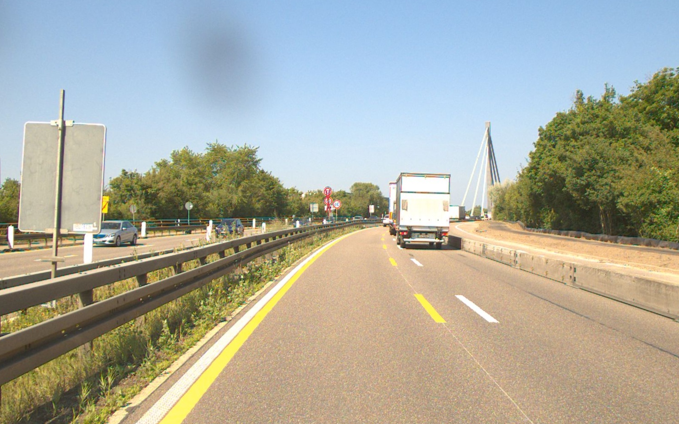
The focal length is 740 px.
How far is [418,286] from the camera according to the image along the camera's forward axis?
15820 millimetres

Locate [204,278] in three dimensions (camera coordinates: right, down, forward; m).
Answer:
(-2.15, 1.01, 11.83)

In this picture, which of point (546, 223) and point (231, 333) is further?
point (546, 223)

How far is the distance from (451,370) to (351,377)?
1062 millimetres

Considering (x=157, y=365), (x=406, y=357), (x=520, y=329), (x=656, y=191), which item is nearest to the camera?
(x=157, y=365)

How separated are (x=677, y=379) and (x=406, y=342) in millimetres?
3094

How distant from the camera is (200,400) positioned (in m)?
6.10

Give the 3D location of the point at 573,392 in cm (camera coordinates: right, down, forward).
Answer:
(204, 150, 642)

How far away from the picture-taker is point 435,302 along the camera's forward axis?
13.0 m

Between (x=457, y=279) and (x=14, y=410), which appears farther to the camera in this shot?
(x=457, y=279)

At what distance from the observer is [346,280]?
17.3 metres

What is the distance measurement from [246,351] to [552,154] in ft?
162

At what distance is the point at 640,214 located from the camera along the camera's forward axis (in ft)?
133

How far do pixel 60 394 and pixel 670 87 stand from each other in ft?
193

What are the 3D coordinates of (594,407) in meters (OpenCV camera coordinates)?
(2.06, 1.50, 5.92)

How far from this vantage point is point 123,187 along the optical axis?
7625 cm

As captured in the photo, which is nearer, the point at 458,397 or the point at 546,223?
the point at 458,397

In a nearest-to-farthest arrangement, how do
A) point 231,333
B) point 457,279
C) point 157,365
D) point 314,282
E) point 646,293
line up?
point 157,365 < point 231,333 < point 646,293 < point 314,282 < point 457,279

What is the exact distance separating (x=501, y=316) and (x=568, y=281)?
6682mm

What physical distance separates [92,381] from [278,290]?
8816 mm

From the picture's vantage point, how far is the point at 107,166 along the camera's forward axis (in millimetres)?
11415

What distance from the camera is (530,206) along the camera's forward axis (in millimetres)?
70131

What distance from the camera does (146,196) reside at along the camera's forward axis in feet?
251
